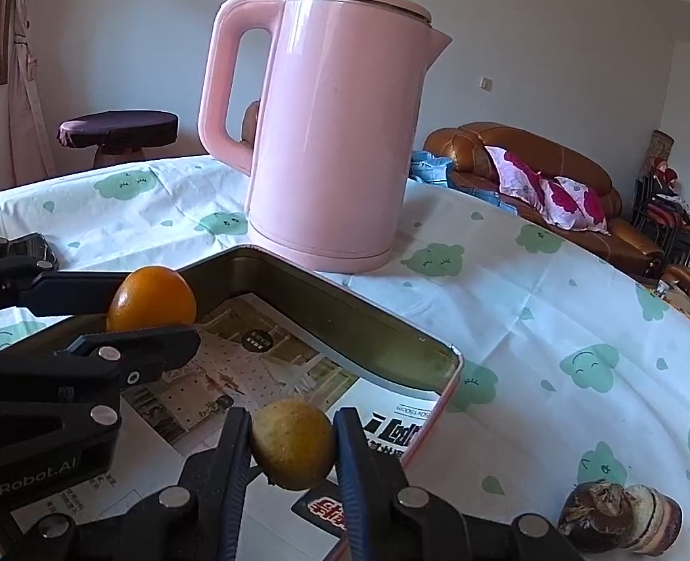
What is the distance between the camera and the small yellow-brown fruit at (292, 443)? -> 9.9 centimetres
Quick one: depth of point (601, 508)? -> 14.4 centimetres
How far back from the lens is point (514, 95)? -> 261.1 centimetres
